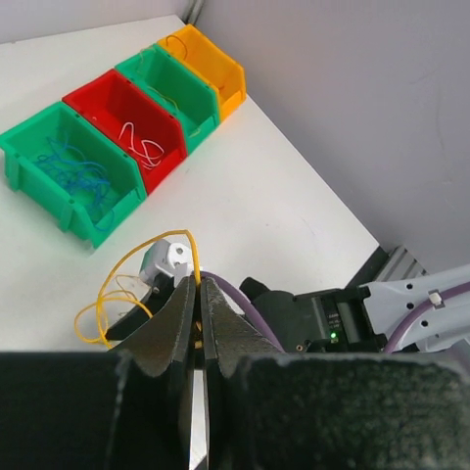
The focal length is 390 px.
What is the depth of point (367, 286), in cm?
35.6
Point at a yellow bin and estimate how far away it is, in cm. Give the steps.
Pixel: (187, 44)
Edge pixels: (179, 30), (240, 104)
Size in the image = sqrt((240 - 179)^2 + (104 - 30)^2) = 96 px
Actual size ≈ 18.6 cm
Depth = focal length * actual size / size in the image = 390 * 18.6 / 96 = 75.6 cm
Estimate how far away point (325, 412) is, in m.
0.030
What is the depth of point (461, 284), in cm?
32.6
